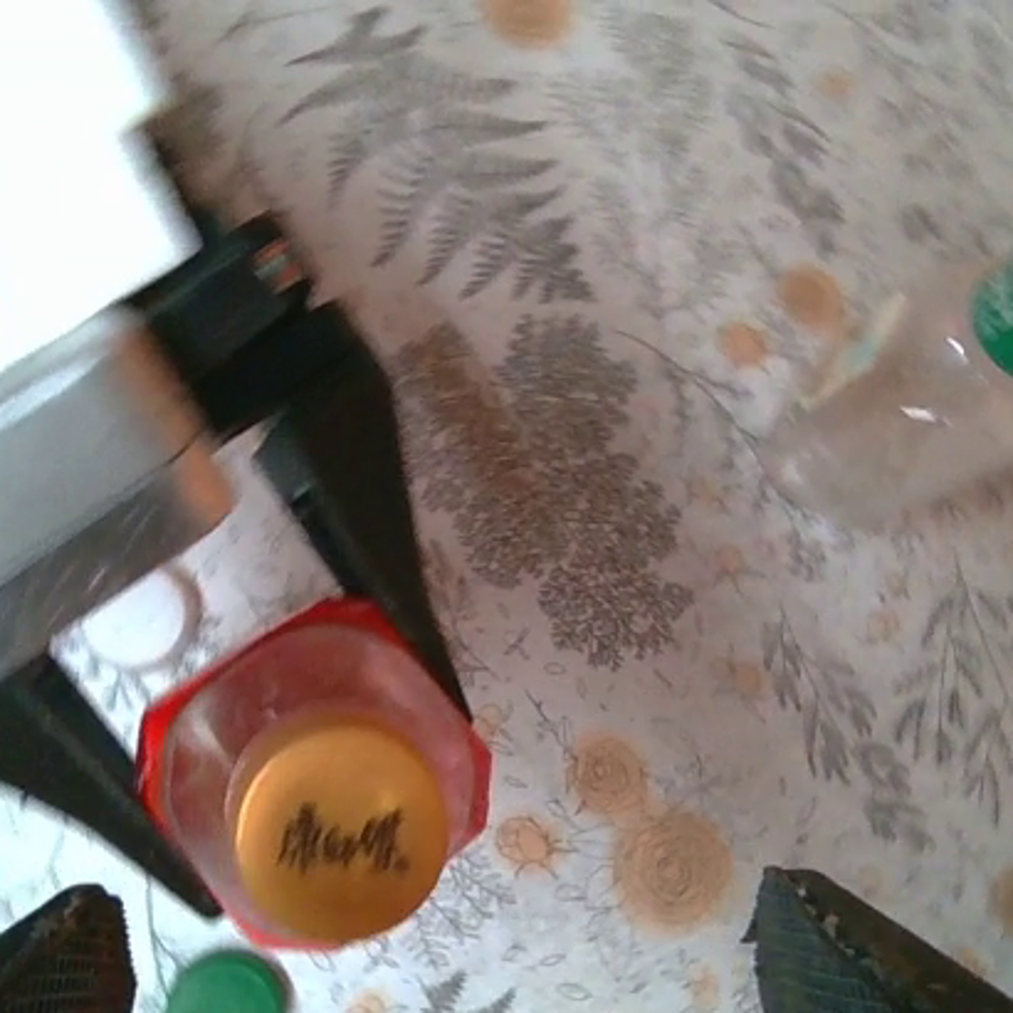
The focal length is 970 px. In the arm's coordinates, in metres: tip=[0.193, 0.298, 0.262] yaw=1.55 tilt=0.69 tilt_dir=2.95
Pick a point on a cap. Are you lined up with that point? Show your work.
Cap: pixel (339, 838)
Going straight down, the gripper lands at: (409, 895)
Gap right in the image ≈ -0.009 m
Gap up in the image ≈ 0.008 m
Image right, in the arm's axes = (cos(yaw), sin(yaw)) = (cos(1.55), sin(1.55)) = (0.021, 1.000)
Image up, in the arm's axes = (-sin(yaw), cos(yaw)) = (-1.000, 0.021)
Move = gap right × image right + gap up × image up = -0.009 × (0.021, 1.000) + 0.008 × (-1.000, 0.021) = (-0.008, -0.009) m
Target = tip + move = (0.193, 0.298) + (-0.008, -0.009) = (0.185, 0.289) m
Length of the move = √((-0.008)² + (-0.009)²) = 0.012 m
Lined up (within 0.02 m)? 0.012 < 0.02, so yes
